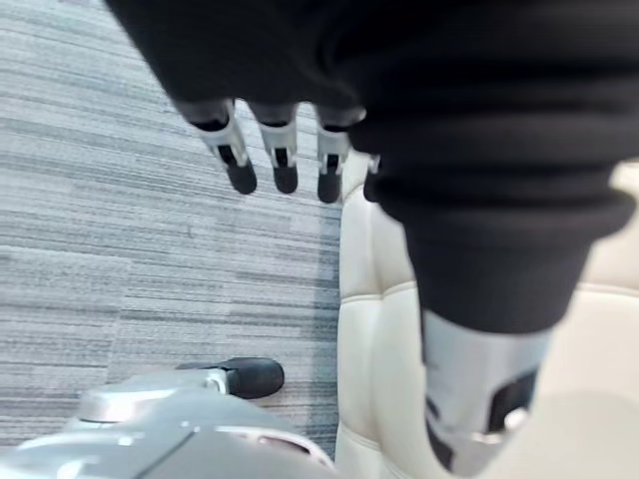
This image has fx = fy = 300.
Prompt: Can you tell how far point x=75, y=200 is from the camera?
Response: 51.9 centimeters

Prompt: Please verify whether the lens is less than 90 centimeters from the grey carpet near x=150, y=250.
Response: yes

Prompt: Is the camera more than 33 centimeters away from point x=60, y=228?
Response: yes

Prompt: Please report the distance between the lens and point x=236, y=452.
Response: 12.8 centimeters

